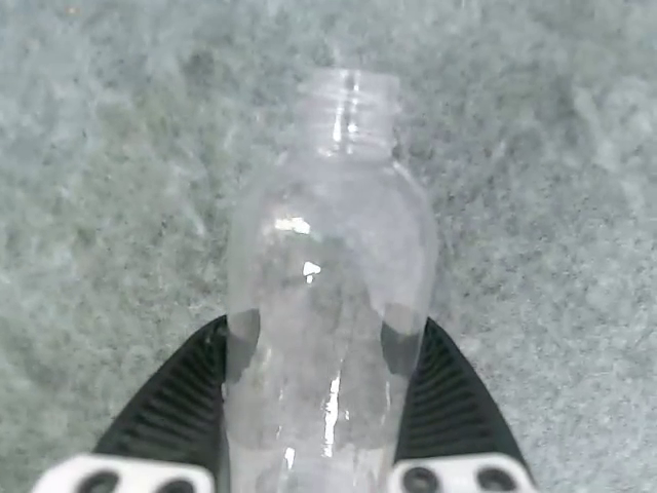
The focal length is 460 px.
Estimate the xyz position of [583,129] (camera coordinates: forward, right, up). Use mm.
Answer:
(139, 73, 35)

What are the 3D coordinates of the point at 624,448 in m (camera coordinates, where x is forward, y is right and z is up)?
(0.177, 0.110, -0.077)

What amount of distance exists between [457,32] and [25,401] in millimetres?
158

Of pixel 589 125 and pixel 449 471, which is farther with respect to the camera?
pixel 589 125

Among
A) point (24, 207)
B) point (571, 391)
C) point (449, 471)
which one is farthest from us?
point (571, 391)

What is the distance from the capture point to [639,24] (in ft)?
0.44

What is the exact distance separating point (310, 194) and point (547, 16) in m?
0.08

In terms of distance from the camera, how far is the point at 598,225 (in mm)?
149

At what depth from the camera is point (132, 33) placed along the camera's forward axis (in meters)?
0.11

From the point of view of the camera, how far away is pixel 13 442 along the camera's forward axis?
0.13 m

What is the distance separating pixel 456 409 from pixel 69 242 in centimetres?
10.5

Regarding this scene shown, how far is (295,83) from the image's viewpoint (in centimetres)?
12.1

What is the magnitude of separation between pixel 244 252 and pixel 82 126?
0.165 feet

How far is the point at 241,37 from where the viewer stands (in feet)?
0.38

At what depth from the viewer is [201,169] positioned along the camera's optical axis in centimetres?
12.3

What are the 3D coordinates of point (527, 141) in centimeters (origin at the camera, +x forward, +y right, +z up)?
(13.7, 5.6, 3.1)

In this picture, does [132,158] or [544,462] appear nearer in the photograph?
[132,158]

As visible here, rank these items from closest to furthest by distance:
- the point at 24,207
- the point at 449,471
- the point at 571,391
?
1. the point at 449,471
2. the point at 24,207
3. the point at 571,391

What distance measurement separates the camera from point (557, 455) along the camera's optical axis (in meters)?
0.17

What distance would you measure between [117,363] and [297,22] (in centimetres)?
10.6

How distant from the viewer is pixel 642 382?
0.17 m
